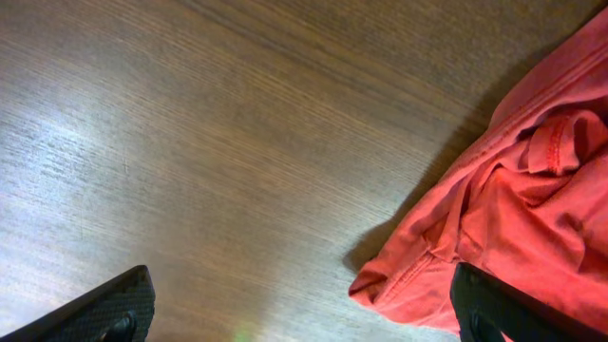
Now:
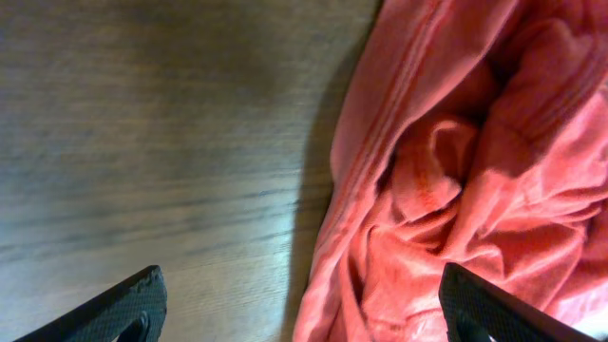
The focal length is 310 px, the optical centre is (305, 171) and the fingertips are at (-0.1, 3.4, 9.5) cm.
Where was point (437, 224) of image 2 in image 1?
[547, 183]
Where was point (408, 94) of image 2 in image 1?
[575, 82]
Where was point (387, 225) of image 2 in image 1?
[511, 167]
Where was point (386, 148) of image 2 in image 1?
[541, 109]
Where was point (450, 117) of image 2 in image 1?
[596, 113]
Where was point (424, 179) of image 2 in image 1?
[557, 138]
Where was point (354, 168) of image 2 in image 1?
[512, 115]
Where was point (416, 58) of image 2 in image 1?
[592, 63]
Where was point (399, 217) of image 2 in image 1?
[522, 165]
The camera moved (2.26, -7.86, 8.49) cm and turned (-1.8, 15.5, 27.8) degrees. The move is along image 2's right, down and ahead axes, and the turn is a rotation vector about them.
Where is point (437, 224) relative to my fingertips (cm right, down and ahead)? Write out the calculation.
Same point in image 1: (547, 183)
Lens distortion: small
Corrected for the turn = (547, 183) rotated by (1.8, -15.5, -27.8) degrees = (416, 92)
Shift in y = 92 - 224 = -132 px
Pixels from centre = 92 - 171 = -79 px
Depth = (focal length * move down - pixels from centre * move ahead) / shift = (310 * (-7.86) - (-79) * 8.49) / (-132) = (-2436.6 - (-670.71)) / (-132) = -1765.89 / (-132) = 13.4 cm
Right of the camera = (x - centre x) * depth / focal length = (437 - 305) * 13.4 / 310 = 5.7 cm
Down from the camera = (y - centre y) * depth / focal length = (224 - 171) * 13.4 / 310 = 2.3 cm
Offset = (right, down, depth) - fingertips = (5.7, 2.3, 13.4) - (-0.1, 3.4, 9.5) = (5.8, -1.1, 3.9) cm
Is that point where the fingertips would close? no
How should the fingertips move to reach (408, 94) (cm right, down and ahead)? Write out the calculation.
Same point in image 1: (575, 82)
Lens distortion: small
Corrected for the turn = (575, 82) rotated by (1.8, -15.5, -27.8) degrees = (398, 3)
Shift in y = 3 - 94 = -91 px
Pixels from centre = 3 - 171 = -168 px
Depth = (focal length * move down - pixels from centre * move ahead) / shift = (310 * (-7.86) - (-168) * 8.49) / (-91) = (-2436.6 - (-1426.32)) / (-91) = -1010.28 / (-91) = 11.1 cm
Right of the camera = (x - centre x) * depth / focal length = (408 - 305) * 11.1 / 310 = 3.7 cm
Down from the camera = (y - centre y) * depth / focal length = (94 - 171) * 11.1 / 310 = -2.8 cm
Offset = (right, down, depth) - fingertips = (3.7, -2.8, 11.1) - (-0.1, 3.4, 9.5) = (3.8, -6.2, 1.6) cm
Is that point where the fingertips would close? no
